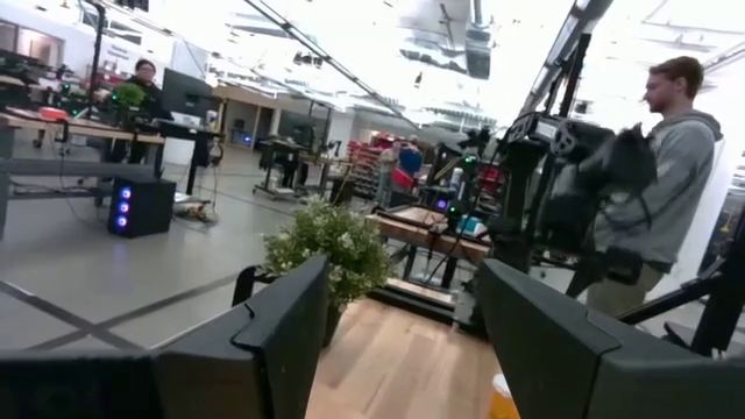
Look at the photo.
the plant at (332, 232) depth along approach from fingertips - 37.7 cm
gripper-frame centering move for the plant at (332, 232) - Left by 7.0 cm; down by 14.4 cm
